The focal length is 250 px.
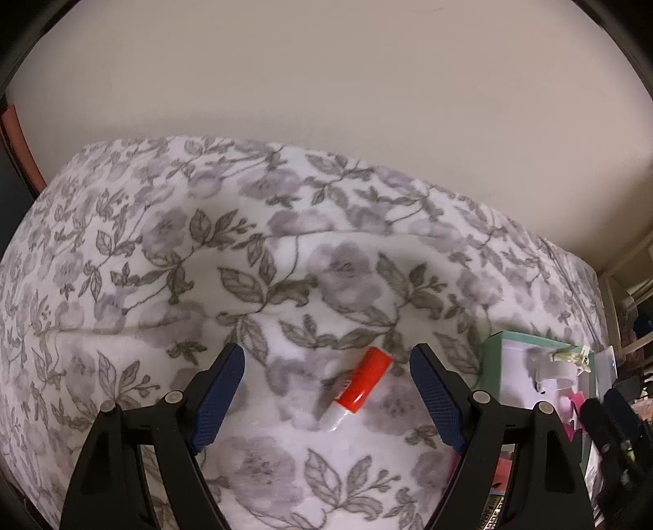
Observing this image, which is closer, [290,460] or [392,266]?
[290,460]

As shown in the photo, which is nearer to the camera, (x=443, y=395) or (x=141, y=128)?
(x=443, y=395)

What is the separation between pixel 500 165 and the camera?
27.1cm

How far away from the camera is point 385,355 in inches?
7.03

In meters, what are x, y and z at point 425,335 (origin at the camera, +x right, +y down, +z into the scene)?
(0.091, 0.051, 0.212)

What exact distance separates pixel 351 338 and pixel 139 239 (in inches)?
10.09

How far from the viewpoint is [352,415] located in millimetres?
176

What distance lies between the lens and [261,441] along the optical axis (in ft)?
0.522

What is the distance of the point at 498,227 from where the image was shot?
29.6cm

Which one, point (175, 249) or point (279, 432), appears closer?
point (279, 432)

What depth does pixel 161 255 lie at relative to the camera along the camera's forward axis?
0.734 feet

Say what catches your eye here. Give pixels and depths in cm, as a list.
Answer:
- floral blanket (204, 253): 22.9 cm
- white cap (334, 416): 17.3 cm

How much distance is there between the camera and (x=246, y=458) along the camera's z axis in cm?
15.0

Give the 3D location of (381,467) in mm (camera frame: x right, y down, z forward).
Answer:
(45, 150, 156)

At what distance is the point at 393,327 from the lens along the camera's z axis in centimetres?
21.4

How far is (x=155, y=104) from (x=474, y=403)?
1.809 feet

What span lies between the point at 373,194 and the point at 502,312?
0.209 metres

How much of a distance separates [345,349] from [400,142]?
0.903 feet
